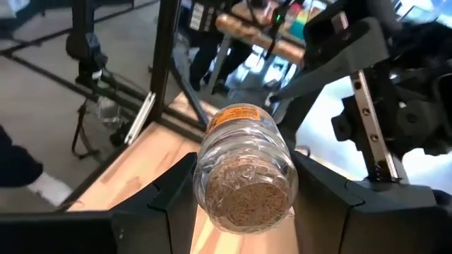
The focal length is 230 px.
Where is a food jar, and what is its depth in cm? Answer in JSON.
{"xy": [246, 166], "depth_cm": 8.2}
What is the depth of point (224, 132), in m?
0.10
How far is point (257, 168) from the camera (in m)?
0.08
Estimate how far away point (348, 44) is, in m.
0.15
